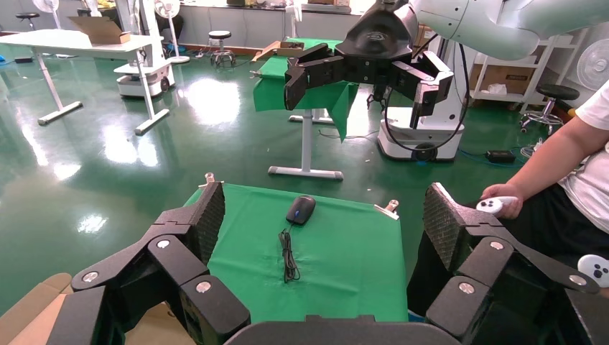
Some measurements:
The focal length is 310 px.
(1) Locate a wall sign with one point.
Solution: not in the image
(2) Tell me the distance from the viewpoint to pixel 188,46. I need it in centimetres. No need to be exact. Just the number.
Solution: 462
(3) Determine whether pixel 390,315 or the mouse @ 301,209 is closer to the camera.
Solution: pixel 390,315
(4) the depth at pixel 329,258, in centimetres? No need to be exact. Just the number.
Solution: 77
